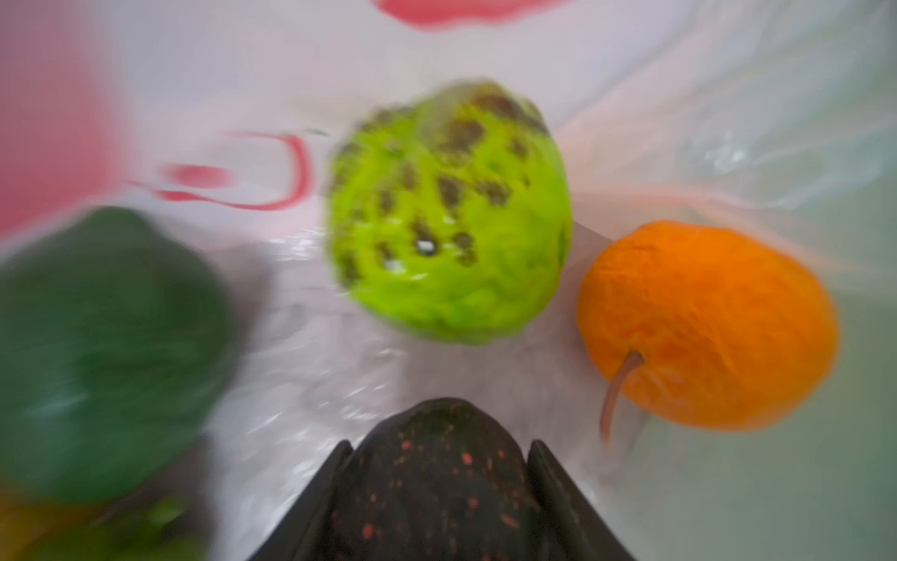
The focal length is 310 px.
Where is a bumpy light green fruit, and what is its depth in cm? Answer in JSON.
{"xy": [446, 214], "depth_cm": 6.8}
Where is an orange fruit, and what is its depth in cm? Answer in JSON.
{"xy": [703, 325], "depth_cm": 8.2}
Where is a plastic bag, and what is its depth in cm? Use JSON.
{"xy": [728, 97], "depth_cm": 14.3}
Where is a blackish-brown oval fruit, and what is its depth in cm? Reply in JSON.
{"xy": [437, 496], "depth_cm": 6.3}
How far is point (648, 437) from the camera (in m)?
0.127
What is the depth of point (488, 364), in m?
0.132
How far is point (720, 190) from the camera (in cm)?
13.8
